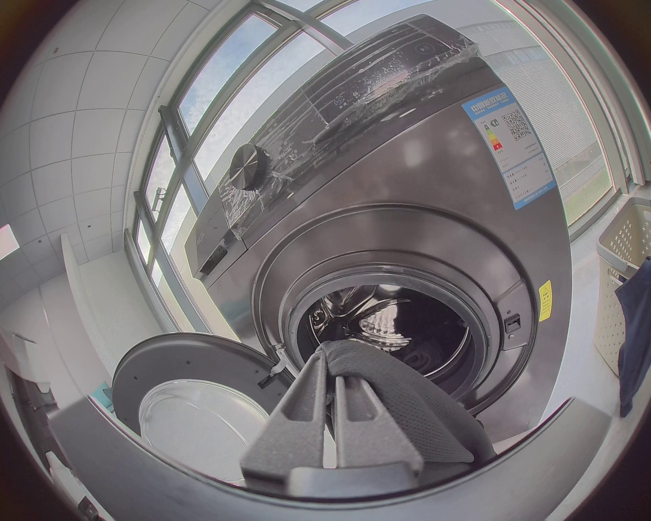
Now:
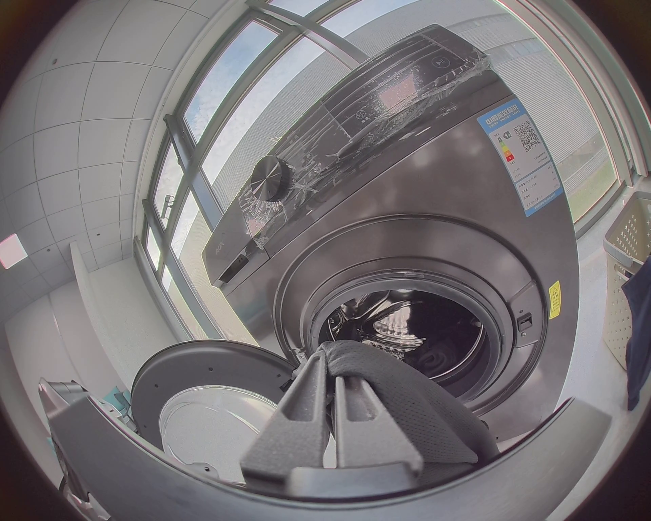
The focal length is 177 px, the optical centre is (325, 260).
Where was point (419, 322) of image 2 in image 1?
[405, 321]
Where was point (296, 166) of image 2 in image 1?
[273, 154]
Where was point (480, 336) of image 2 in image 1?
[466, 336]
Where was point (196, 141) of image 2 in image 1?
[190, 134]
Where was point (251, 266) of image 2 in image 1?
[230, 258]
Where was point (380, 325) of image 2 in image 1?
[367, 323]
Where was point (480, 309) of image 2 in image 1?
[465, 308]
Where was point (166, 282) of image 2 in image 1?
[157, 277]
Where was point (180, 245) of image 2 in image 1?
[171, 239]
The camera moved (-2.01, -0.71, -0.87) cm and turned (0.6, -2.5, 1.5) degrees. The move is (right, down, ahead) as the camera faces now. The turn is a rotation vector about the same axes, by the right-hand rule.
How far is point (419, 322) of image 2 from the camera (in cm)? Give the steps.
Match in image 1: (405, 321)
Lens distortion: too large to triangulate
Estimated depth ≈ 50.1 cm
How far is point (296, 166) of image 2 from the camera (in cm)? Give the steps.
Match in image 1: (273, 154)
Lens distortion: too large to triangulate
Estimated depth ≈ 19.2 cm
